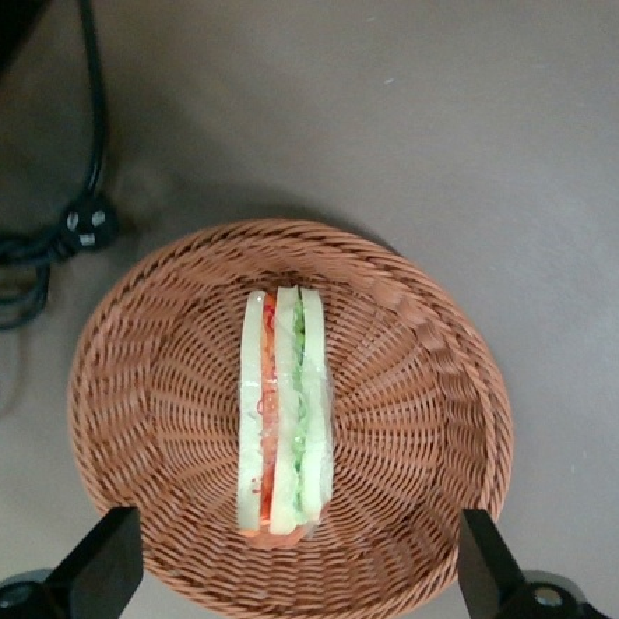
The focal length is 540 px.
### If the robot picked up the sandwich, which horizontal direction would it need to carry it to reach the basket at [422, 418]?
right

### Does the sandwich have a width above 3 centimeters?
Yes

